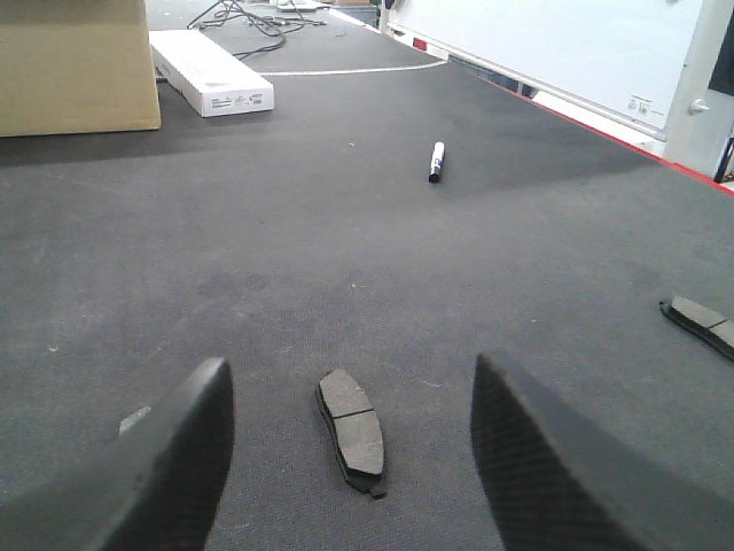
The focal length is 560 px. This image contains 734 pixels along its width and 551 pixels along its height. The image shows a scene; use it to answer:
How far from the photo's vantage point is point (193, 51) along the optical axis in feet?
4.14

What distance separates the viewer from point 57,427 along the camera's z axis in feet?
1.36

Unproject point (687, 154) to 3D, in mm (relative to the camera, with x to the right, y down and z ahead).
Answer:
(558, -160, 949)

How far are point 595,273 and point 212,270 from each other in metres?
0.42

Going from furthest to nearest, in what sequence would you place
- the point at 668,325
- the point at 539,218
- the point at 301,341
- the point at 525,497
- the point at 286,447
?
the point at 539,218 > the point at 668,325 > the point at 301,341 > the point at 286,447 > the point at 525,497

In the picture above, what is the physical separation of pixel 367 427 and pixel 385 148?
61.4 cm

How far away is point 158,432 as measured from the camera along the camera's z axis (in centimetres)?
8.6

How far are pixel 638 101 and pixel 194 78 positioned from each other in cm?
81.0

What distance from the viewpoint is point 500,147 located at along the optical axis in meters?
0.97

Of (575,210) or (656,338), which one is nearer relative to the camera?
(656,338)

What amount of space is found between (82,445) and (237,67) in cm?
91.9

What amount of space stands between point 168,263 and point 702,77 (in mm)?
853

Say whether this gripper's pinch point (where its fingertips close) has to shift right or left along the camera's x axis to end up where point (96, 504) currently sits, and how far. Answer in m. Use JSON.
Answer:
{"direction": "left", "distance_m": 0.030}

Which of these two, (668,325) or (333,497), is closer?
(333,497)

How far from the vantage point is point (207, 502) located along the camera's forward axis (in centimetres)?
10.2

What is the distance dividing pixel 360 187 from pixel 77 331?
423mm

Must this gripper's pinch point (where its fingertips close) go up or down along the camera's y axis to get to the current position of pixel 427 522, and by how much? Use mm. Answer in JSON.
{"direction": "down", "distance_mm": 144}

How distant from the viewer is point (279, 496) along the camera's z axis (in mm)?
375

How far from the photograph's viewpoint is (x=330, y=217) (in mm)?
722

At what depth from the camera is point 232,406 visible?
124 mm

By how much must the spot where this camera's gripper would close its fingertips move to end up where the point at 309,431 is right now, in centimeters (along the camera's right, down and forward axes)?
(-3.2, 10.4, 30.2)

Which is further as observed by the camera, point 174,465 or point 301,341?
point 301,341

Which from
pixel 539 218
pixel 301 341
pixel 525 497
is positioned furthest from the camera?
pixel 539 218

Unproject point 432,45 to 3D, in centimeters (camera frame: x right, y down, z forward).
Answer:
(23.1, -58.6, 162.6)

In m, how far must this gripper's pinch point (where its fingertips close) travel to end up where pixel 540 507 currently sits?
0.04

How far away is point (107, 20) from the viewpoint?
33.66 inches

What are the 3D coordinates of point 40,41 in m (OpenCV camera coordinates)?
(-0.457, -0.307, 0.841)
